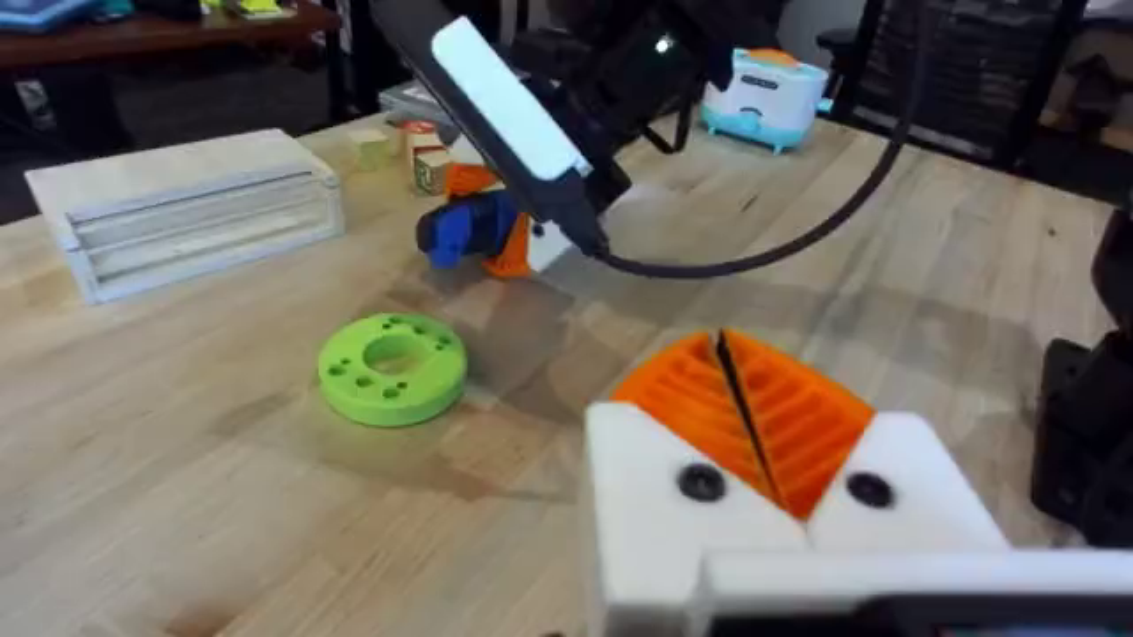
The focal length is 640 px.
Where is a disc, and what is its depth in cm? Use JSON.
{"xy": [393, 367], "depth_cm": 40.9}
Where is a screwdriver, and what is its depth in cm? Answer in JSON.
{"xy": [470, 230], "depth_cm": 47.0}
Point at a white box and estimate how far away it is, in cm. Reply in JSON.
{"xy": [186, 207], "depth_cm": 46.9}
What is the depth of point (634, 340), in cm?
46.4
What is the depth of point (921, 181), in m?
0.762
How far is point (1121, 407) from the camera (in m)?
0.382
